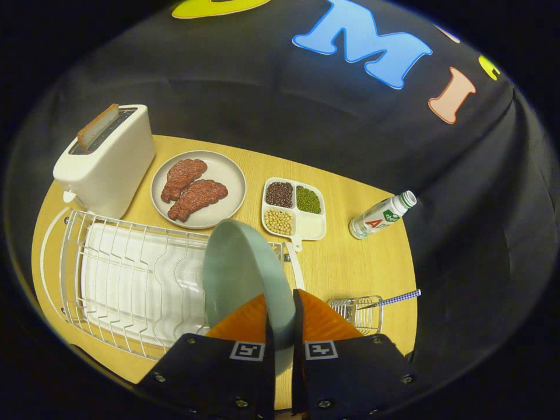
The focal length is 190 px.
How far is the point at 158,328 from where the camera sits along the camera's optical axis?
211 mm

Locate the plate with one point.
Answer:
[242,268]

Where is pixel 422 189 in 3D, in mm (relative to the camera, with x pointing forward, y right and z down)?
(746, 698, -123)

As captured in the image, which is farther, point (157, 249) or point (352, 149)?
point (352, 149)

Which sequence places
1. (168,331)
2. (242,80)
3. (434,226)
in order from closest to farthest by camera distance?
1. (168,331)
2. (242,80)
3. (434,226)

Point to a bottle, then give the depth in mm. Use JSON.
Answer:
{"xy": [382, 216], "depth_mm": 382}

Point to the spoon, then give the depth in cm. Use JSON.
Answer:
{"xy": [396, 299], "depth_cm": 25.5}

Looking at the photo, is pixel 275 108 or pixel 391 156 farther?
pixel 391 156

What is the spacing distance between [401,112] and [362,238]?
1.606ft

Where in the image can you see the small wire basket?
(361, 312)

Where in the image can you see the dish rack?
[125,280]

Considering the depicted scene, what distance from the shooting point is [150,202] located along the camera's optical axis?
1.122 ft

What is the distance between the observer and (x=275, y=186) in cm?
45.9

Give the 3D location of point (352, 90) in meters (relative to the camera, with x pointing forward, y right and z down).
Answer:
(0.410, 0.199, -0.395)

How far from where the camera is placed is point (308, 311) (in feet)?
0.326

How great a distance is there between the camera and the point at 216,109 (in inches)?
18.08

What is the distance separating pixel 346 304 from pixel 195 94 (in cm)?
68.9

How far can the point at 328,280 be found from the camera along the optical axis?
0.382 meters

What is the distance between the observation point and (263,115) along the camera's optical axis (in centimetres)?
49.9

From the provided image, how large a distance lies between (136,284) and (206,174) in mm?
313

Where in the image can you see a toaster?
(104, 160)

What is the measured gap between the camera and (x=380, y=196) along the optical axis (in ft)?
2.103

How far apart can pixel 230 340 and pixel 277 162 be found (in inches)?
20.43
